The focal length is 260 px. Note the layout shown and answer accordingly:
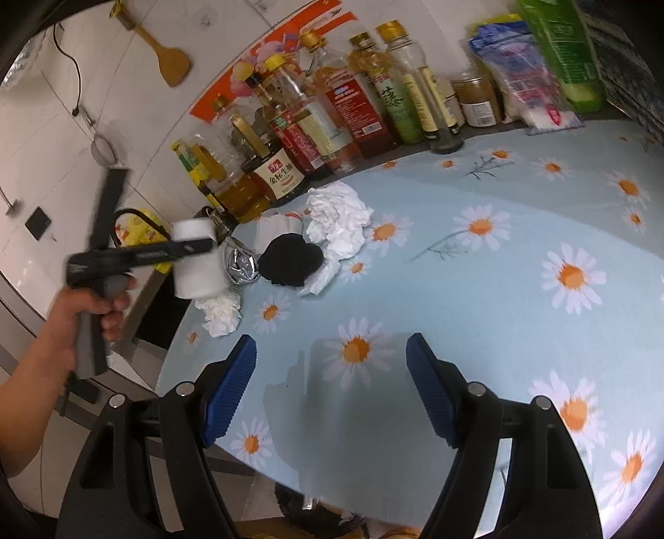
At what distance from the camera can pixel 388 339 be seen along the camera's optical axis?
7.50 inches

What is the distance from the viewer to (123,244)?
66.6cm

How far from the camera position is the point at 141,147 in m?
0.561

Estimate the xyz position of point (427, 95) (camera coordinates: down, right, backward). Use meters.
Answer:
(-0.226, 0.124, -0.245)

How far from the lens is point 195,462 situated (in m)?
0.045

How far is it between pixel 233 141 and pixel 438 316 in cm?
53.0

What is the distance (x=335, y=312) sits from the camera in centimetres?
23.9

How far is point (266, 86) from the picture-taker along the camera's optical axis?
355 millimetres

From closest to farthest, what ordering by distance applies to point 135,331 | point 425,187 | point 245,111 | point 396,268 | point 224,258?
1. point 396,268
2. point 425,187
3. point 224,258
4. point 245,111
5. point 135,331

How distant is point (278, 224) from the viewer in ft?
1.154

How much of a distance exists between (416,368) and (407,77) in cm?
32.5

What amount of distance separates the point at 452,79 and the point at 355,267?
1.082ft

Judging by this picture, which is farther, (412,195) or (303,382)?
(412,195)

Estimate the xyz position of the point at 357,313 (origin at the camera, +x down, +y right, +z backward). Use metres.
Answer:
(0.034, 0.025, -0.224)

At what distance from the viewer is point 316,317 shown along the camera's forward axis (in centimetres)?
24.9

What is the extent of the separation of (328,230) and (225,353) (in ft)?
0.663

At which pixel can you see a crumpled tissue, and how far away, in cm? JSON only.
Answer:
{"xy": [220, 313], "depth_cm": 30.5}

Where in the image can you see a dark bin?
(316,510)

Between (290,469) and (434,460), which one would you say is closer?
(434,460)
